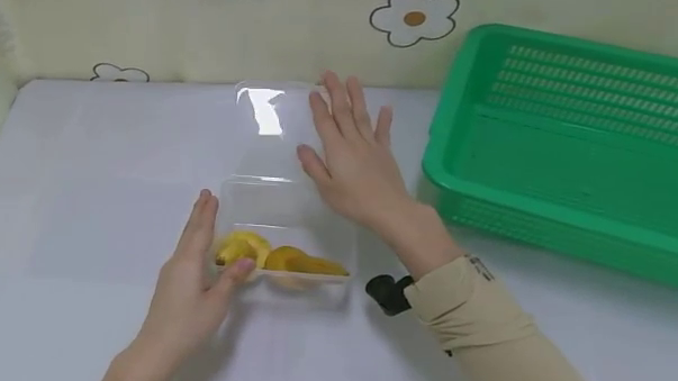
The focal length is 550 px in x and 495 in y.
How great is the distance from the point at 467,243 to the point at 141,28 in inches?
17.80

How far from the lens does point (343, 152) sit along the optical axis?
0.480 metres

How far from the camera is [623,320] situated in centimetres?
56.6

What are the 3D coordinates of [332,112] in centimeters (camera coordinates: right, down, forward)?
(-0.7, -8.0, 51.6)

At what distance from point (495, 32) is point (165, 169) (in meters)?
0.401

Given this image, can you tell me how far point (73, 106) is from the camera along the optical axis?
64.9cm

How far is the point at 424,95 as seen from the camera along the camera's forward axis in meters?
0.754

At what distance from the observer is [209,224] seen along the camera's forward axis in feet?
1.457

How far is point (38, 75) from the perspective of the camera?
2.225 ft

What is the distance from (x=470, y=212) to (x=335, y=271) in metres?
0.149

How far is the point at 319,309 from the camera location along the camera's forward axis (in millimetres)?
525

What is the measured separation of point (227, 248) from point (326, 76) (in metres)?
0.207

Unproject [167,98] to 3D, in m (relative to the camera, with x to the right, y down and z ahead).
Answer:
(-0.216, -0.131, 0.677)

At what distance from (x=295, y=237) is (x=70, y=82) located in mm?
398

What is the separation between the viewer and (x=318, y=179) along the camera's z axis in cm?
47.5

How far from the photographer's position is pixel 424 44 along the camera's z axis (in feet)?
2.157

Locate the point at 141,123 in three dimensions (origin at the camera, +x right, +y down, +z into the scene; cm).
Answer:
(-23.8, -9.1, 63.9)

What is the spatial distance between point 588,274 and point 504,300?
0.744ft
